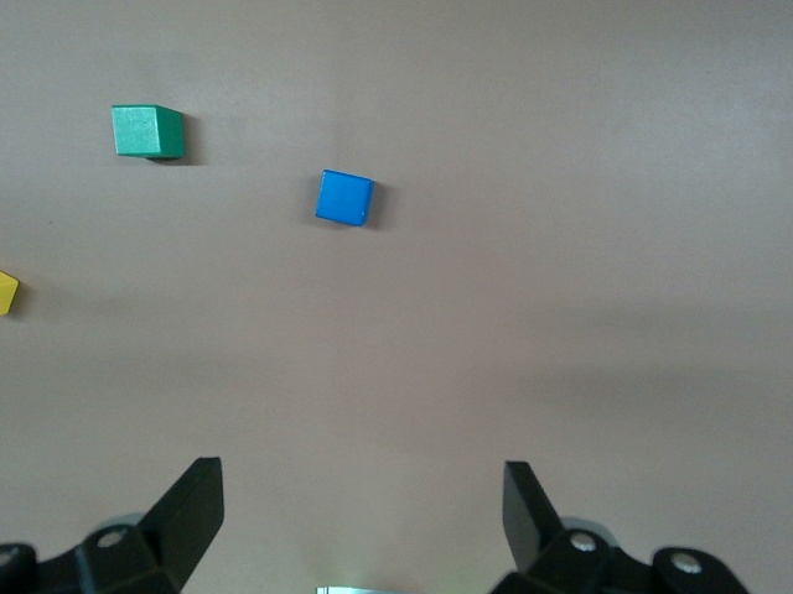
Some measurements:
(1) How far away from the viewer does the blue cube @ 345,192 sit in millimetres? Digits only.
Solution: 495
(2) How much should the claw move across and up or down to aim at the blue cube @ 345,192 in millimetres? Digits only. Use signs: + is right and up.
Solution: (-42, 130)
